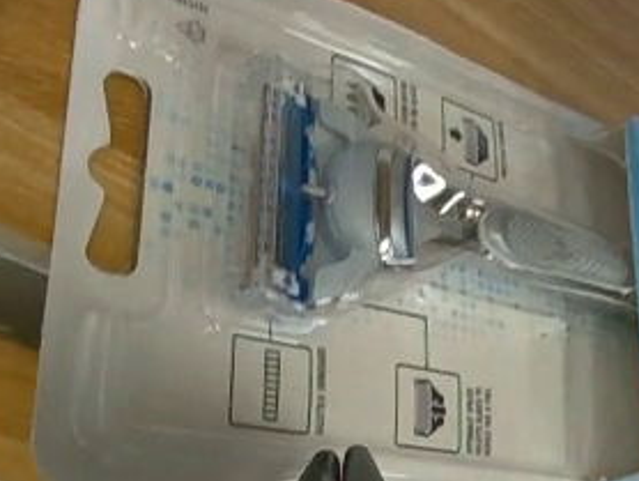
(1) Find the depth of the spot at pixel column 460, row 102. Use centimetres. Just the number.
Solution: 20.5
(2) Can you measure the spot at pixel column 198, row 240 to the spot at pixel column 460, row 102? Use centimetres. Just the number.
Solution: 7.8
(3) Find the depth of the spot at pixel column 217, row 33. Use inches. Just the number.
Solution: 6.8
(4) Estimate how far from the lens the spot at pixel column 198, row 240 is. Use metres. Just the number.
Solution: 0.155
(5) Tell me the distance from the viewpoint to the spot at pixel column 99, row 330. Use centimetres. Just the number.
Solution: 14.1
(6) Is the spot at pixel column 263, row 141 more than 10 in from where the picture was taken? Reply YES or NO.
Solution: NO
